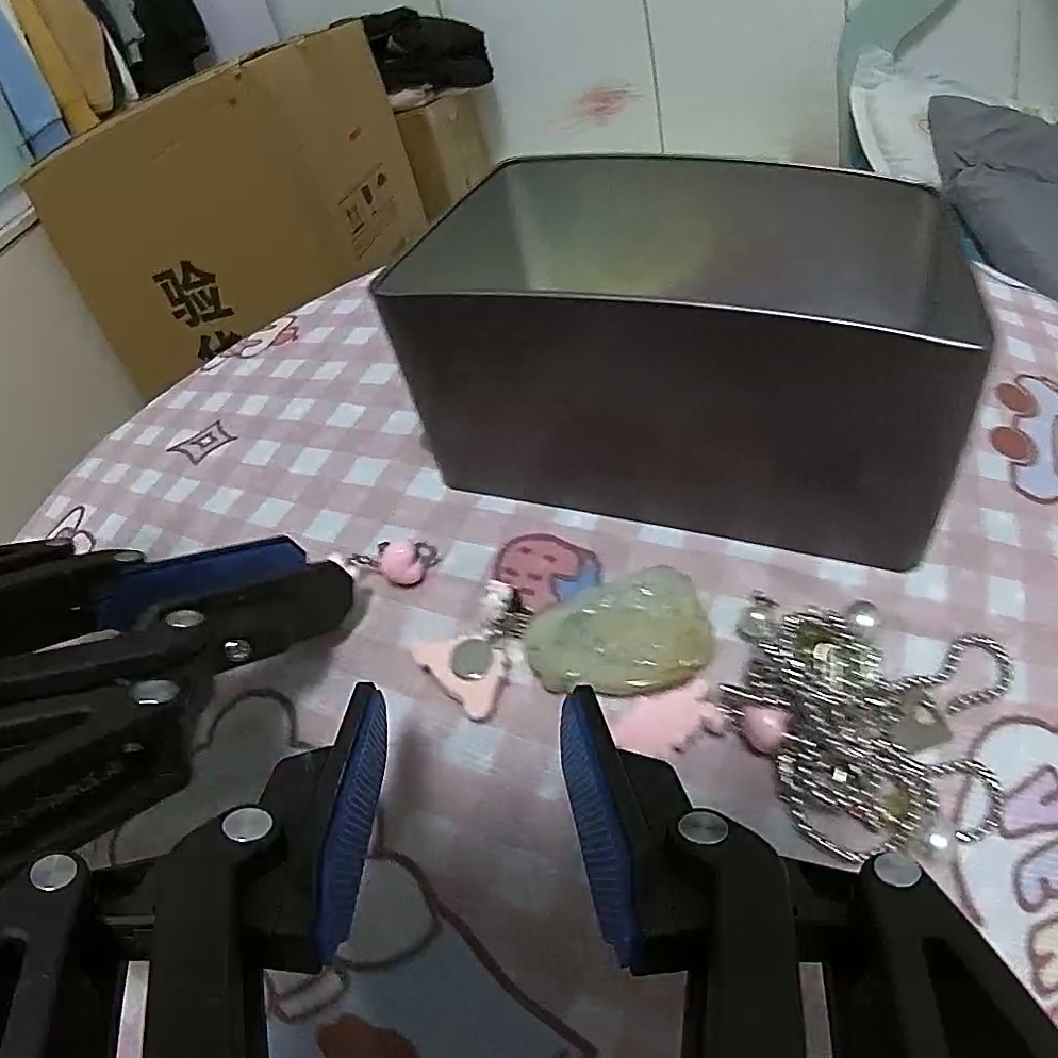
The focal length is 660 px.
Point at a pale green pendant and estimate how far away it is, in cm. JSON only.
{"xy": [628, 637], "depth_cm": 14.5}
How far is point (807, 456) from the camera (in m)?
0.129
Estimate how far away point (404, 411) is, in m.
0.225
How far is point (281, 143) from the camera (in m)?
0.608
